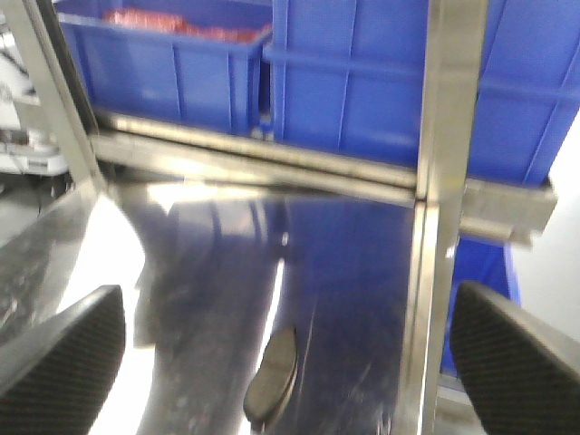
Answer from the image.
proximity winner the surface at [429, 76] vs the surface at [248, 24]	The surface at [429, 76]
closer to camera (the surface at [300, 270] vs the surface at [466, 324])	The surface at [466, 324]
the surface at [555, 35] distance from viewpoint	0.580 m
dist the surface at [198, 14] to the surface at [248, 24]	0.121 m
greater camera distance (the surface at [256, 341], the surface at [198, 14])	The surface at [198, 14]
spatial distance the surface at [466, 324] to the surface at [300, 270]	0.457 m
